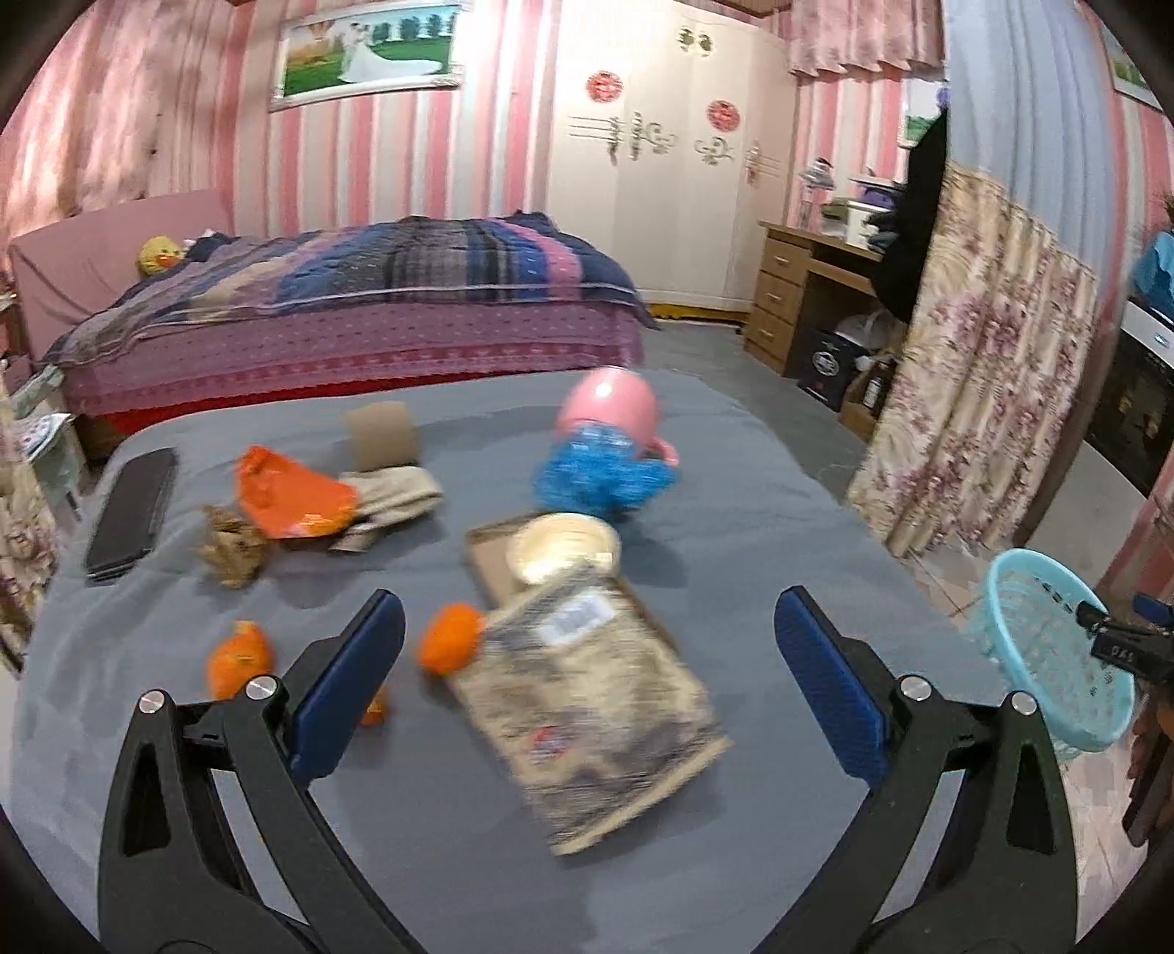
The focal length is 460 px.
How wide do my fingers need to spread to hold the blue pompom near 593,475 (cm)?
Looks like 6.6 cm.

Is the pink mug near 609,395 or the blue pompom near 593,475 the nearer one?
The blue pompom is in front.

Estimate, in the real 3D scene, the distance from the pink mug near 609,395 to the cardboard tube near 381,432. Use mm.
Around 180 mm, point to point.

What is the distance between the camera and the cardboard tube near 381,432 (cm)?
It's 32.8 cm away.

